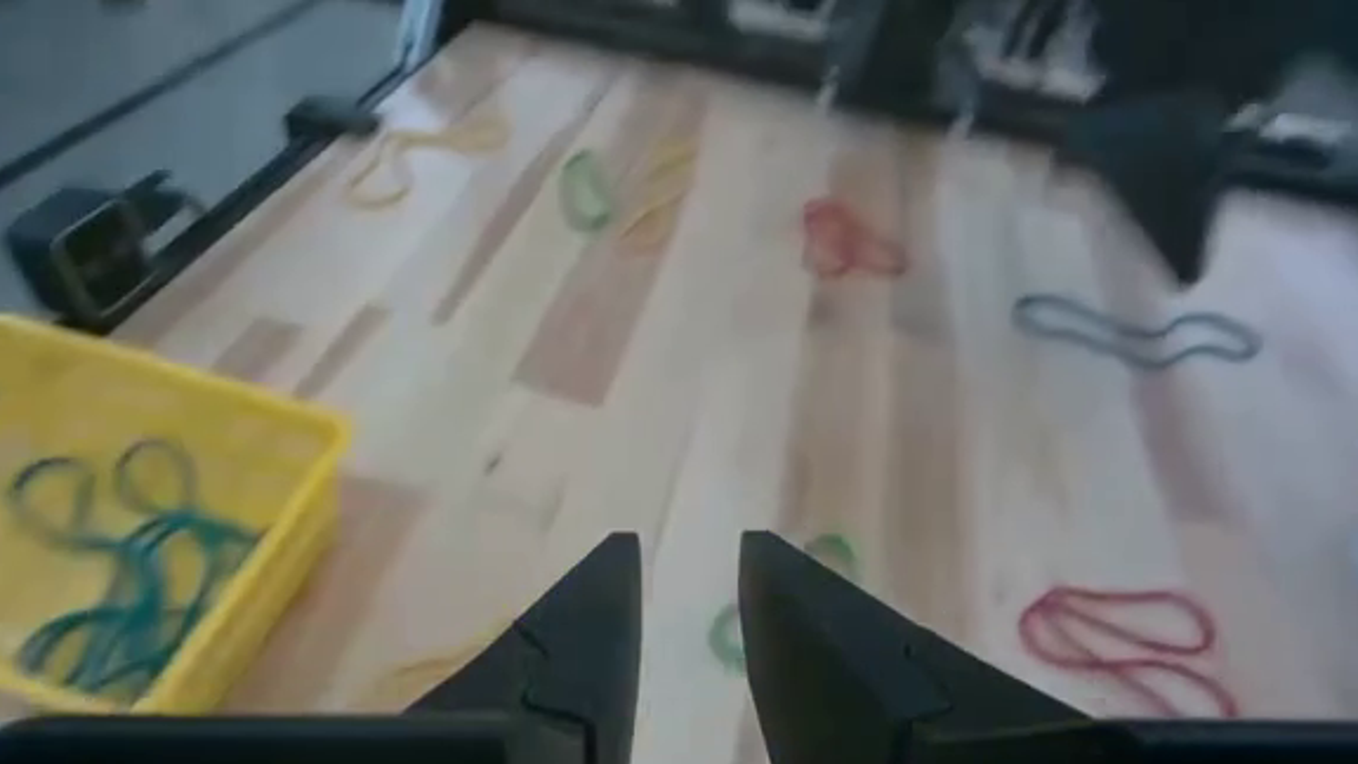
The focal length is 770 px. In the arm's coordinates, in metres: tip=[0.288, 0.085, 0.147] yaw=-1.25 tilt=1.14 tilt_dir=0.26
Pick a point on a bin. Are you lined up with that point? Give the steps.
Bin: pixel (3, 472)
Going straight down, the gripper lands: below the image
Offset right in the image ~ -0.225 m
Offset up in the image ~ 0.125 m
Image right, in the arm's axes = (cos(yaw), sin(yaw)) = (cos(-1.25), sin(-1.25)) = (0.315, -0.949)
Image up, in the arm's axes = (-sin(yaw), cos(yaw)) = (0.949, 0.315)
Move = offset right * image right + offset up * image up = -0.225 * (0.315, -0.949) + 0.125 * (0.949, 0.315) = (0.048, 0.253) m
Target = tip + move = (0.288, 0.085) + (0.048, 0.253) = (0.336, 0.338) m
Length of the move = sqrt(0.048**2 + 0.253**2) = 0.258 m
Lined up (within 0.02 m)? 0.258 >= 0.02, so no
